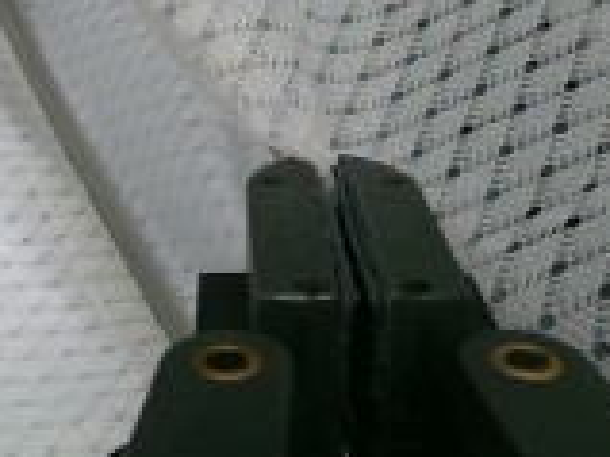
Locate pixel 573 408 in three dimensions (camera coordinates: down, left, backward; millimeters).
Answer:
(14, -20, -66)

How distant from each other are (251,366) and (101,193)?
4.98 inches

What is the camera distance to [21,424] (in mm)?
164

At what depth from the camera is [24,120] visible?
19.9cm

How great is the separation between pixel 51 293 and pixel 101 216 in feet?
0.070

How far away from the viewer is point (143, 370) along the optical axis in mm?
173

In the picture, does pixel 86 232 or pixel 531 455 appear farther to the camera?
pixel 86 232

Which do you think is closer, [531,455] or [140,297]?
[531,455]

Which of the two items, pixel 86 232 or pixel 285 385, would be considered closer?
pixel 285 385

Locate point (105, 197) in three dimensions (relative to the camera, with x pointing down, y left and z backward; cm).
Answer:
(-0.7, 4.6, -18.8)

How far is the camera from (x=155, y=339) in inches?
6.95

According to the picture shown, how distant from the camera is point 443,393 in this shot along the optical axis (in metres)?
0.079

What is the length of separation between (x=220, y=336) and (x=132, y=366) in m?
0.104

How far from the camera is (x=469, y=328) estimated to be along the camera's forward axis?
7.9 centimetres

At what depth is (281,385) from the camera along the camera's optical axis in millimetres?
68

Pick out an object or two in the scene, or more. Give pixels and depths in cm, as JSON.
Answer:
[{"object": "zipper track", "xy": [74, 128], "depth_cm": 19.4}]

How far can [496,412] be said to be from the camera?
0.065m
